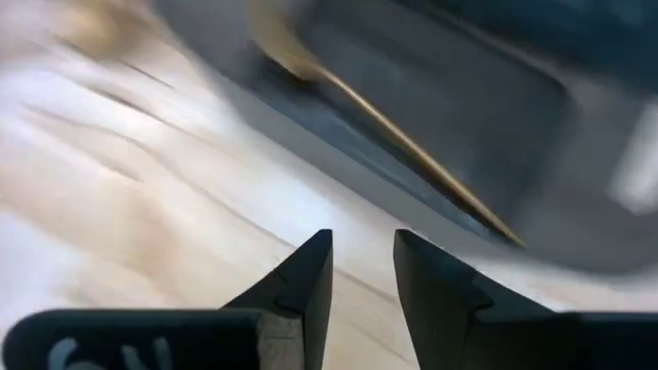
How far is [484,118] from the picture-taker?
186mm

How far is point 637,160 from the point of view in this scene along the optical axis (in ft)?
0.581

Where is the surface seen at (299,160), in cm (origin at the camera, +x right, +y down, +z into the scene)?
(-1.9, -1.4, 18.0)

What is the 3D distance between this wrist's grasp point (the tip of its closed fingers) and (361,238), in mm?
60

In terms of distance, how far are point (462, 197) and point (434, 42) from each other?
0.315ft

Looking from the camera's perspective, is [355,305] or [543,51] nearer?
[355,305]

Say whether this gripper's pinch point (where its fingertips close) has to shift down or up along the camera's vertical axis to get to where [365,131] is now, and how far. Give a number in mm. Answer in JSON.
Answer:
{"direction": "up", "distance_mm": 49}

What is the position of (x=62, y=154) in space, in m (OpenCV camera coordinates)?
(-0.151, -0.017, 0.182)

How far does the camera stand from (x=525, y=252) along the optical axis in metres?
0.166

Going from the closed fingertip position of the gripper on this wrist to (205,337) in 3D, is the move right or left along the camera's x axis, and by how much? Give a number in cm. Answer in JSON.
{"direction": "left", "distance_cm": 2.4}

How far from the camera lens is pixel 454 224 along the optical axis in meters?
0.170

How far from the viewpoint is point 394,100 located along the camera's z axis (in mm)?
190

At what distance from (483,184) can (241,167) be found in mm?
129

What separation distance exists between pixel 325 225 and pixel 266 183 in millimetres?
38

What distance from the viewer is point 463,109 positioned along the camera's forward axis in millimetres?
188

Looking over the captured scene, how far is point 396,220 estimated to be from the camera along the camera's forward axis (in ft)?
0.561

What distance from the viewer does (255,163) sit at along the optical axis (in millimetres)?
180

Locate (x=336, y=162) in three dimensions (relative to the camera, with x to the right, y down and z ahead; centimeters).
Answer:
(0.0, -1.3, 17.9)

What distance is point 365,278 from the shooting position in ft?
0.535

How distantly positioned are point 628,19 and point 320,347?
0.218m

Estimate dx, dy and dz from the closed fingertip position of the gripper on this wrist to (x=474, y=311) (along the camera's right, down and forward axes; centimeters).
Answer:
(1.4, 0.4, -5.1)

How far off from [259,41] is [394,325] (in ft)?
0.575

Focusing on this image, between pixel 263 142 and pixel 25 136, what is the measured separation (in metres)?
0.135

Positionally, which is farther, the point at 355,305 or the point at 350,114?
the point at 350,114

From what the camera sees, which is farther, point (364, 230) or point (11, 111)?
point (11, 111)
